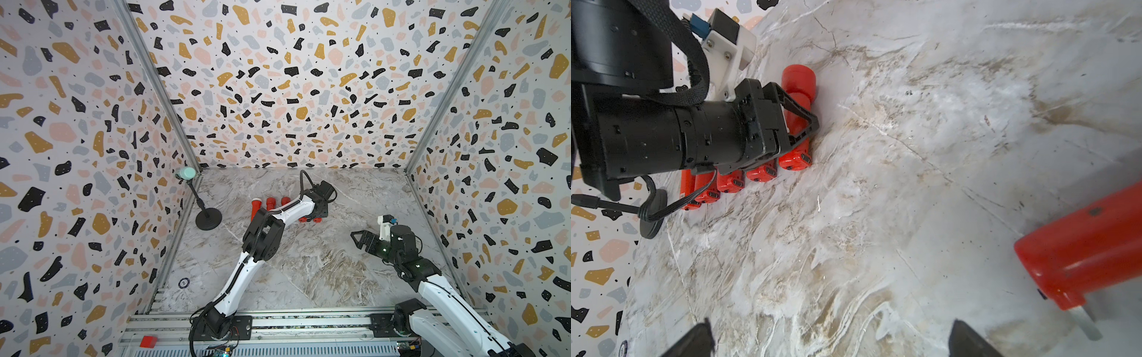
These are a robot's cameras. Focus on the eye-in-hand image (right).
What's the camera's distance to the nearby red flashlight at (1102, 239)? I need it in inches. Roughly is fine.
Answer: 5 inches
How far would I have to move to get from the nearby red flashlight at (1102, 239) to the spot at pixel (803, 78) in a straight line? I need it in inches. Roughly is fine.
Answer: 12 inches
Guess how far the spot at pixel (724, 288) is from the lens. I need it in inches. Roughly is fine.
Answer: 13 inches
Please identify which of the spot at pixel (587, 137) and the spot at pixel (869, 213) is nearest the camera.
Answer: the spot at pixel (587, 137)
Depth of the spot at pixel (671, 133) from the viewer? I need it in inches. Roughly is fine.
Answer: 7 inches
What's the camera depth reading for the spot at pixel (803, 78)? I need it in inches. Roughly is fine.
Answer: 12 inches
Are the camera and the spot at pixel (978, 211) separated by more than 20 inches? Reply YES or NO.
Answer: NO
